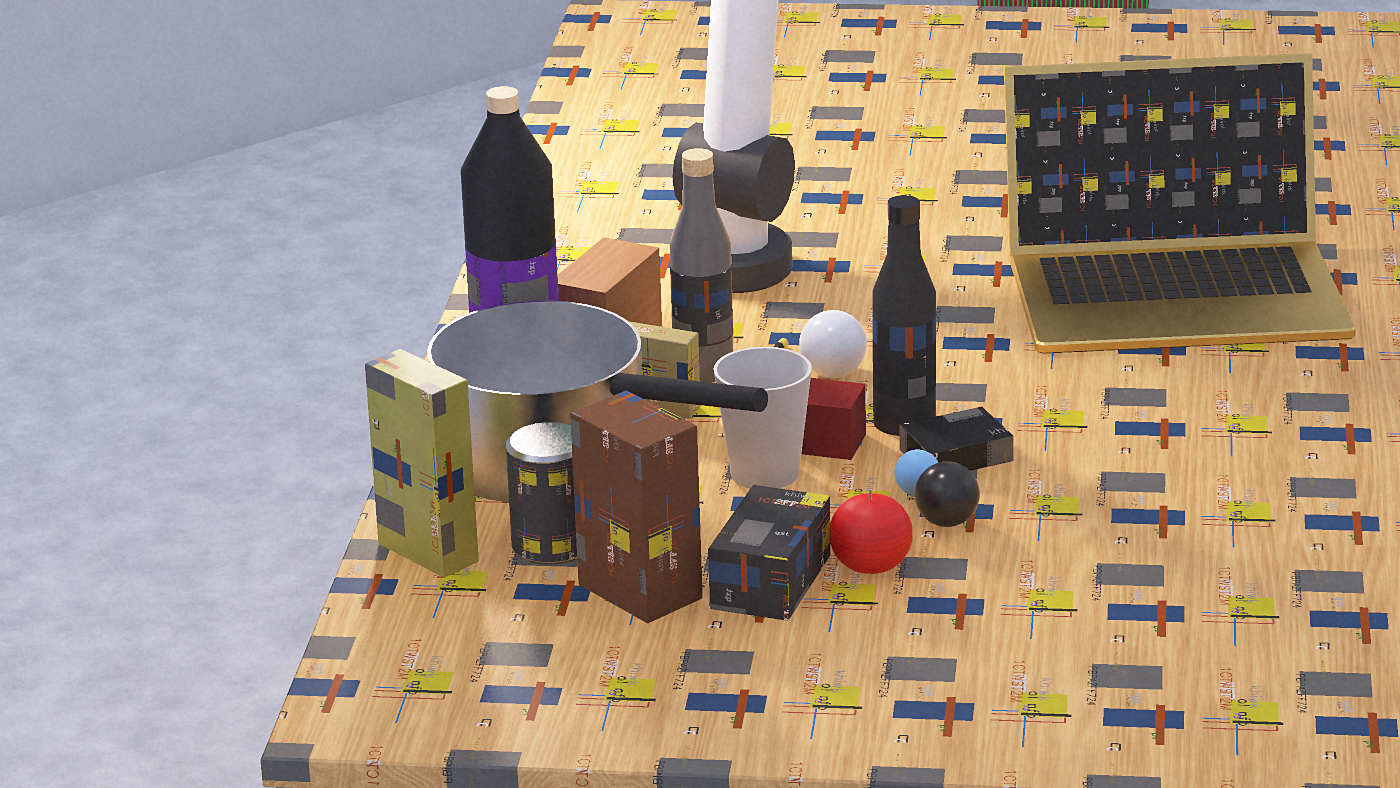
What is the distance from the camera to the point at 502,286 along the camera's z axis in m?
3.610

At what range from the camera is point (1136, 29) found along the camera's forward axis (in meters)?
4.511

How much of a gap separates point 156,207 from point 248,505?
3.576 feet

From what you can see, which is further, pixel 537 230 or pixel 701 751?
pixel 537 230

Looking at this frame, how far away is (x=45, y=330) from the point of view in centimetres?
587.8

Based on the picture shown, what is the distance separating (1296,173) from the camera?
12.853ft

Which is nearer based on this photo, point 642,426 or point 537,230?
point 642,426

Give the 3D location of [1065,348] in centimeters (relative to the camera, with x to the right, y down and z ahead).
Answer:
(36.3, -4.5, 373.4)

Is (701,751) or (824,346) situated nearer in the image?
(701,751)

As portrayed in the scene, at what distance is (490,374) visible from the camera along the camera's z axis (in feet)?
11.897

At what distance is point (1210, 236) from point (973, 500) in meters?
0.650

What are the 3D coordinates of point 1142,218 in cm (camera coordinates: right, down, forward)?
(46.1, -18.3, 391.8)

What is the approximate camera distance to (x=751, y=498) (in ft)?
11.007

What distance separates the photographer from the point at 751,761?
10.110 feet

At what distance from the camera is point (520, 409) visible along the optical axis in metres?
3.441

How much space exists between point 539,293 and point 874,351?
1.080 feet

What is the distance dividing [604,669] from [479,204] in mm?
565
